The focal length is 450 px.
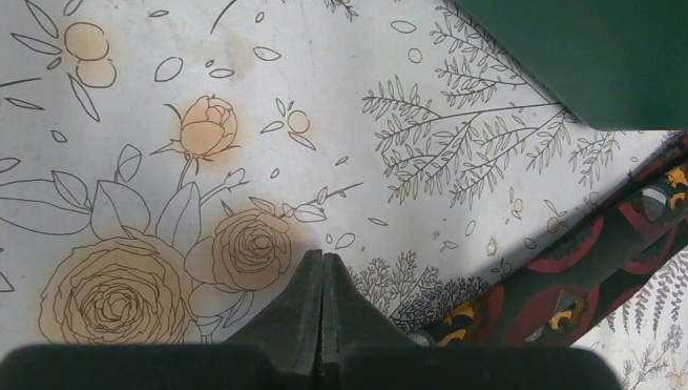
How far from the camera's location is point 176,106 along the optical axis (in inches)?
5.09

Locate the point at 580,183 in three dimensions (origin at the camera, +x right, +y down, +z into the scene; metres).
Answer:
(0.116, -0.006, 0.223)

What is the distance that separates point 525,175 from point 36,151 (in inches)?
7.24

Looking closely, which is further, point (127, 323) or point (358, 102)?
point (358, 102)

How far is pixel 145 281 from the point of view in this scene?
0.126m

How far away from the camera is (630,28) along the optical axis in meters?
0.138

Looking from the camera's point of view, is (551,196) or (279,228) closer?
(279,228)

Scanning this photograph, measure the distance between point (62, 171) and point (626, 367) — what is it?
0.286 meters

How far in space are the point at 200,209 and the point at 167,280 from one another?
0.88 inches

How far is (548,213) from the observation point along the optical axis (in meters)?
0.213

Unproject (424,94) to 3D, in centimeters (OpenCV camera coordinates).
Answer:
(3.1, -3.8, 17.4)

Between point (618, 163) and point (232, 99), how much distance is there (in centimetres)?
20.5

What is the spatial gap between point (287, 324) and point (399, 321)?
3.66 inches

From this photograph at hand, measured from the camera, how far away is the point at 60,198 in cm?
11.5

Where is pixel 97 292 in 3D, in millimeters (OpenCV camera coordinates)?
(-67, 27, 120)

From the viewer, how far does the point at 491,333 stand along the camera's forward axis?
0.175m

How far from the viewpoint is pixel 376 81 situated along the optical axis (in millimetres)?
163

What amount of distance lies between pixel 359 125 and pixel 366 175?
1.8 centimetres

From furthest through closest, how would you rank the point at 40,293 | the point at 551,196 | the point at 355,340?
the point at 551,196 > the point at 40,293 > the point at 355,340

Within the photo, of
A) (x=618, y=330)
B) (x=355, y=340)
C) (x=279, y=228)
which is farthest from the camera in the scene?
(x=618, y=330)

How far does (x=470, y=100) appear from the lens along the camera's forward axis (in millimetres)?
186

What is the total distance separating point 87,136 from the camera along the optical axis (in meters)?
0.118

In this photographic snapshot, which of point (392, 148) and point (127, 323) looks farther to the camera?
point (392, 148)
